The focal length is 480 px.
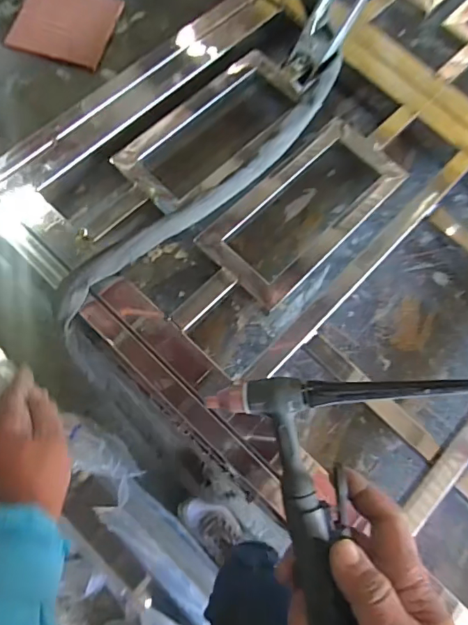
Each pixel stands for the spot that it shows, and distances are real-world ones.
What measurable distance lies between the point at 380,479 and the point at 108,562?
2.270ft

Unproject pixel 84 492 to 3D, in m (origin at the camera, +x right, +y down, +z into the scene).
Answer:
(-0.313, 0.378, 0.999)

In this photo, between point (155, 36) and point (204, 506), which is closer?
point (155, 36)

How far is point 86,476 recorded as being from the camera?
3.279 feet

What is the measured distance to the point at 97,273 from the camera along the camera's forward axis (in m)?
0.524

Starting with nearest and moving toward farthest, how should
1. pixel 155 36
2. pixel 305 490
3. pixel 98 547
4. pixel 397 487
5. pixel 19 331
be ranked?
pixel 305 490 → pixel 397 487 → pixel 155 36 → pixel 98 547 → pixel 19 331

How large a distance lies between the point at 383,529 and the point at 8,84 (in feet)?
2.349

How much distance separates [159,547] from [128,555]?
0.209 feet

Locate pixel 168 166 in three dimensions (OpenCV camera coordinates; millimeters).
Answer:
(-90, -199, 651)

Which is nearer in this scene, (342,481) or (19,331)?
(342,481)

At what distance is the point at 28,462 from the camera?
0.416 metres

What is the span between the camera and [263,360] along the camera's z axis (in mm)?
544

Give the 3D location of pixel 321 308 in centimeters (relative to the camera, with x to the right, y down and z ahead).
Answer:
(10.1, -0.4, 56.2)

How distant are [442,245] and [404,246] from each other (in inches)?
1.91

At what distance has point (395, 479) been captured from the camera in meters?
0.567

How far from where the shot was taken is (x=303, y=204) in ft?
2.166

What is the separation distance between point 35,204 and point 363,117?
1.562 feet

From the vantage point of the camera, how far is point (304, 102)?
24.80 inches

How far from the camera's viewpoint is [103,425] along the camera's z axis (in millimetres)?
1211

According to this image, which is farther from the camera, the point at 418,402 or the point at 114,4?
the point at 114,4

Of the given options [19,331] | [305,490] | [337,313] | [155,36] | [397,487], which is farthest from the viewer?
[19,331]

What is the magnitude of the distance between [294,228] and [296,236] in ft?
0.055

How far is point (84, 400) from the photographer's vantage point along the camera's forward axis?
48.45 inches
